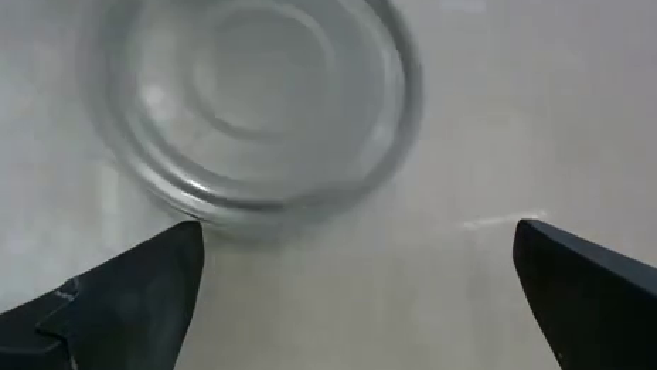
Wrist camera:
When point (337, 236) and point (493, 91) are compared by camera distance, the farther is point (493, 91).
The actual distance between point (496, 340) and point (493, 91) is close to 9.1 centimeters.
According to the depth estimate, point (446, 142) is 16.7 centimeters from the camera.
